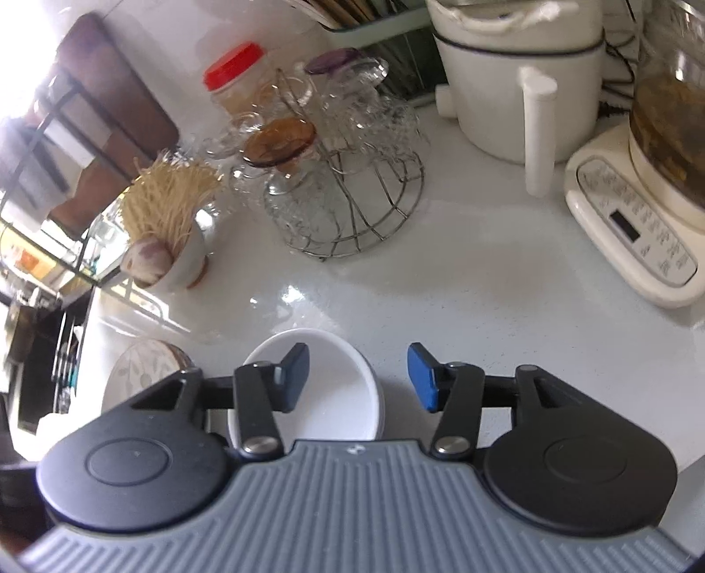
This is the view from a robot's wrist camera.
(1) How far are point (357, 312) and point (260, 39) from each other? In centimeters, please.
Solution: approx. 39.7cm
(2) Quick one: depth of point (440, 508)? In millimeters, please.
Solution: approx. 40mm
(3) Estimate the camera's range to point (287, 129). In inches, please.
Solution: approx. 9.0in
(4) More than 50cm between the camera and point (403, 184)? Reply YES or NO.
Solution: NO
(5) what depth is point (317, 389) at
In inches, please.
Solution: approx. 9.4in
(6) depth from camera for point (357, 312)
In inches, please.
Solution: approx. 11.3in
